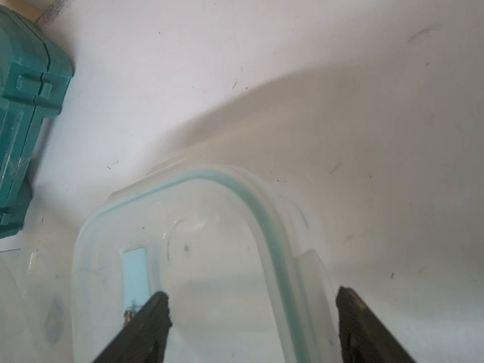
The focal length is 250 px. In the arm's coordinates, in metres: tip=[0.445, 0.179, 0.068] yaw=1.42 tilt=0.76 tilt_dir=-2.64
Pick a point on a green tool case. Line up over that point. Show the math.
Green tool case: pixel (15, 74)
Spot straight below the gripper: (302, 269)
Offset right in the image: about -0.292 m
Offset up in the image: about 0.158 m
Image right, in the arm's axes = (cos(yaw), sin(yaw)) = (cos(1.42), sin(1.42)) = (0.150, 0.989)
Image up, in the arm's axes = (-sin(yaw), cos(yaw)) = (-0.989, 0.150)
Move = offset right * image right + offset up * image up = -0.292 * (0.150, 0.989) + 0.158 * (-0.989, 0.150) = (-0.200, -0.265) m
New position = tip + move = (0.445, 0.179) + (-0.200, -0.265) = (0.245, -0.086) m
Distance to move = sqrt((-0.200)^2 + (-0.265)^2) = 0.332 m
Already lined up (within 0.02 m)? 0.332 >= 0.02, so no
